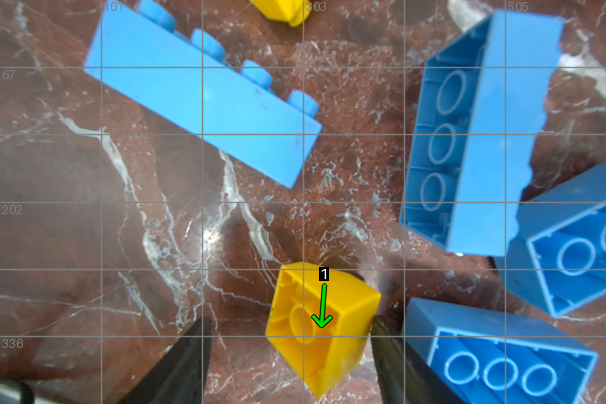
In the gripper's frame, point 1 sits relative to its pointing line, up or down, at 0.012 m up.
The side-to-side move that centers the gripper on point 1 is 0.012 m right.
